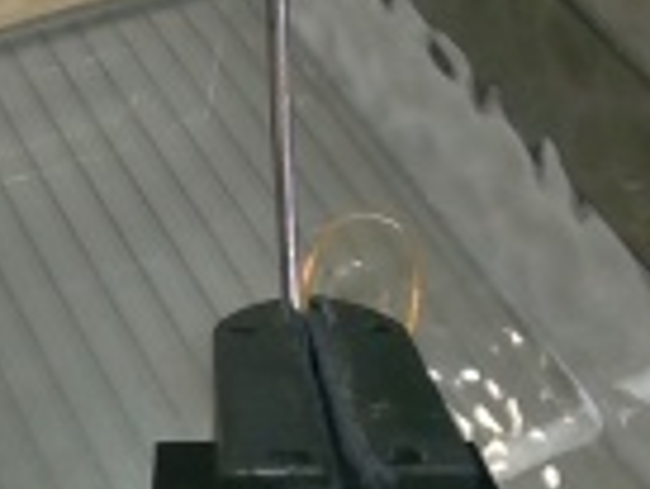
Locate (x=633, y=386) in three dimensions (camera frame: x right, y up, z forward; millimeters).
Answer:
(67, -32, 232)

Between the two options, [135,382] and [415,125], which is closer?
[135,382]

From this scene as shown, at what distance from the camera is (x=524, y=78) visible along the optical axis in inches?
9.27

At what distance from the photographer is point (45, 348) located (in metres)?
0.225

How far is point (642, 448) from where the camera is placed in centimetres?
23.7

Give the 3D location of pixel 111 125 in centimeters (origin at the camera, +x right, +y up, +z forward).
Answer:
(-5.6, 3.1, 26.9)

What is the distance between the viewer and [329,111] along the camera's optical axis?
0.285m

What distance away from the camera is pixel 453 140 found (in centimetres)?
26.2

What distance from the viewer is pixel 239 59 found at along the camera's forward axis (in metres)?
0.292

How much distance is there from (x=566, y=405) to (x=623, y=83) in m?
0.077

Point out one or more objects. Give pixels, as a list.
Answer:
- thin metal utensil (277, 30)

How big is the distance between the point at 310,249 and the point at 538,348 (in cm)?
6.0

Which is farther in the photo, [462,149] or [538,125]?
[462,149]

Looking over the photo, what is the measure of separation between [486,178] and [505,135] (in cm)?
1.4

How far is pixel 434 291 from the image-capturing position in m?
0.256

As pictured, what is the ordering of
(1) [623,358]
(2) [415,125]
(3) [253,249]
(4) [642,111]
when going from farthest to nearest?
(2) [415,125]
(3) [253,249]
(1) [623,358]
(4) [642,111]

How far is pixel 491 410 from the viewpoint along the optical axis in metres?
0.239

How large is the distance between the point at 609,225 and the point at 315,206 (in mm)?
74
